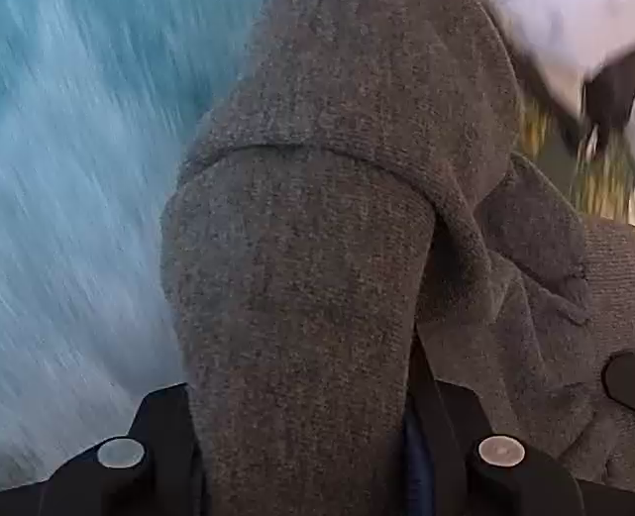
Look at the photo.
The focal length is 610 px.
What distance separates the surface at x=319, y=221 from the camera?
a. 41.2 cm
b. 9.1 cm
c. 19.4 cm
b
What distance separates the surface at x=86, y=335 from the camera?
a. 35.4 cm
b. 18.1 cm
b
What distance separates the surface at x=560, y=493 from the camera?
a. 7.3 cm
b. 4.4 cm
a
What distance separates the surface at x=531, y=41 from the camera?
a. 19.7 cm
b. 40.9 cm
b
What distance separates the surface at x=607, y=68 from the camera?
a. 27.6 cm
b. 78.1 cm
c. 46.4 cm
c
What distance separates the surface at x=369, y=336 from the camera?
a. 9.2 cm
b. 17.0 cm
a
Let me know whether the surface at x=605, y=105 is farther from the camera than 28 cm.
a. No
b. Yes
b
